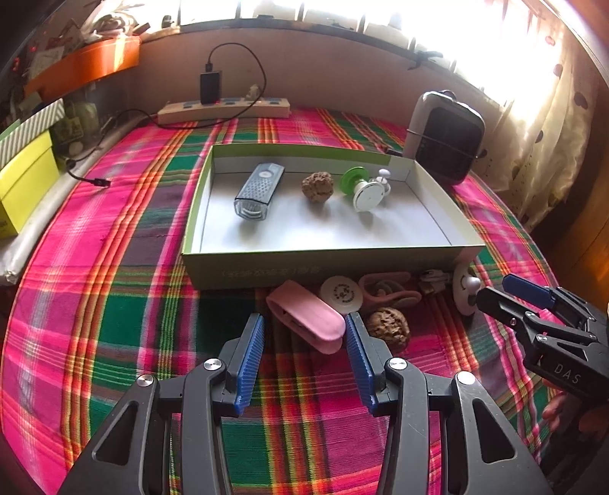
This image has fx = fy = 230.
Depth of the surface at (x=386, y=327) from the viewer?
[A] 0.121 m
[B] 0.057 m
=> [A] 0.121 m
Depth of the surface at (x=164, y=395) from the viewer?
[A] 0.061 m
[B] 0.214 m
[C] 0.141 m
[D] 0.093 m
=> [A] 0.061 m
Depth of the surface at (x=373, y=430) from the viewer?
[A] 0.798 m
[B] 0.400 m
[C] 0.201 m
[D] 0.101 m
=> [D] 0.101 m
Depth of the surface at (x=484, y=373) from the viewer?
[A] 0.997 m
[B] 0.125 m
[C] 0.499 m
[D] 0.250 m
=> [B] 0.125 m
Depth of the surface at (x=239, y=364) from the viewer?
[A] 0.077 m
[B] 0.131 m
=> [A] 0.077 m
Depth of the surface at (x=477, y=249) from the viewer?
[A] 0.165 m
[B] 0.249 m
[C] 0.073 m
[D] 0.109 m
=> [A] 0.165 m
